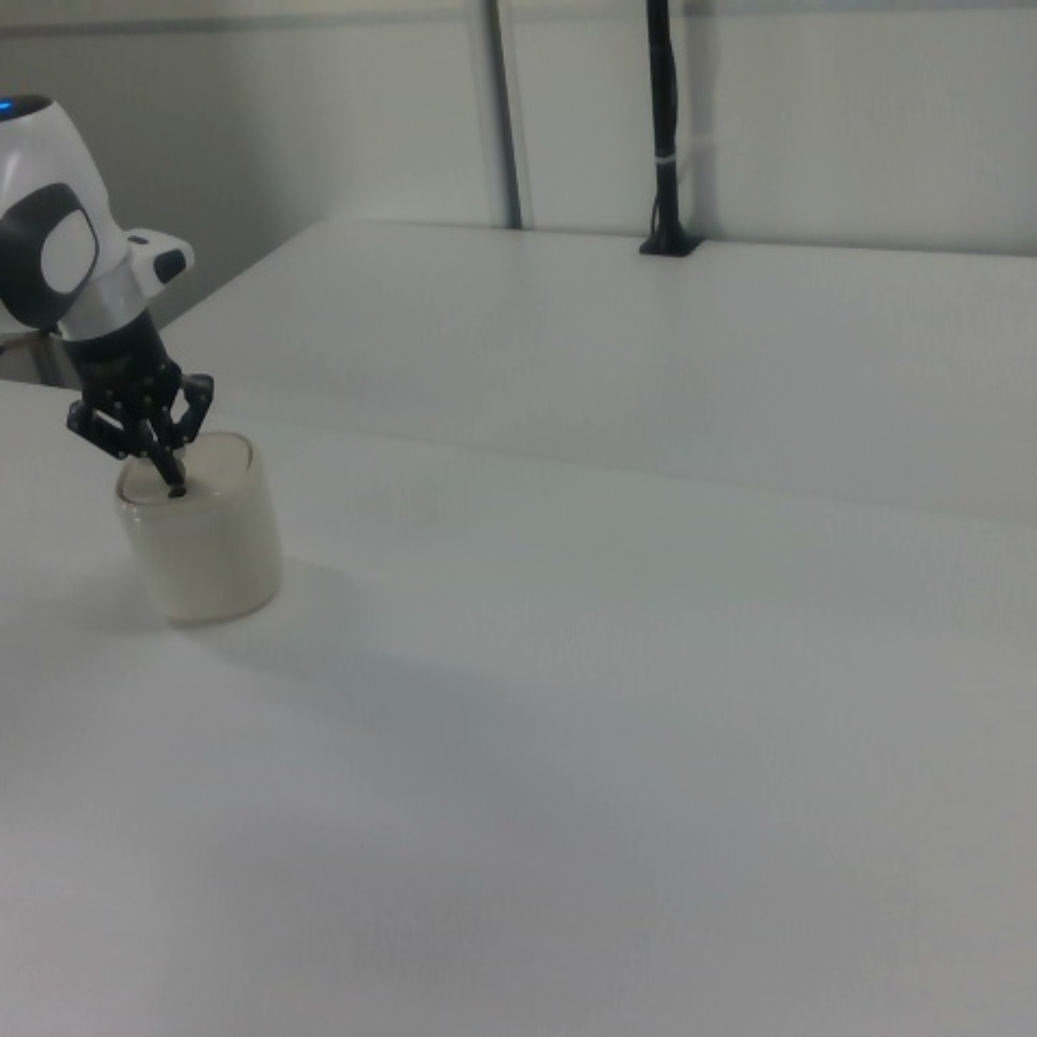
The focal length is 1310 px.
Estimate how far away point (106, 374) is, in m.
1.062
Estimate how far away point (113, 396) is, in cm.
110.7
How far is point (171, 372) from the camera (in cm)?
110.2
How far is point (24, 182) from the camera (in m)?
0.916
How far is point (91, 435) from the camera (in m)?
1.130
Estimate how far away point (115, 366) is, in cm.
105.8
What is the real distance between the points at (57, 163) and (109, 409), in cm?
23.8
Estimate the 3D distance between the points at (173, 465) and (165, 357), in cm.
11.0
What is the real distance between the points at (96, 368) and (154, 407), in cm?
6.7
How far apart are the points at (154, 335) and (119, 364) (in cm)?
4.1
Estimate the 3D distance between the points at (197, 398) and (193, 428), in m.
0.033
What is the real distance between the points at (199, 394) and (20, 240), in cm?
24.9
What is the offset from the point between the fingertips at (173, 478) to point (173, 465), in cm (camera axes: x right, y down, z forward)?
0.5, -1.1, -2.3
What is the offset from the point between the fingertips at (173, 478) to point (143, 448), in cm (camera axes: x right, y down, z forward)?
-1.7, -2.5, -4.1
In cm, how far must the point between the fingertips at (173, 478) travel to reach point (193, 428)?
7.0
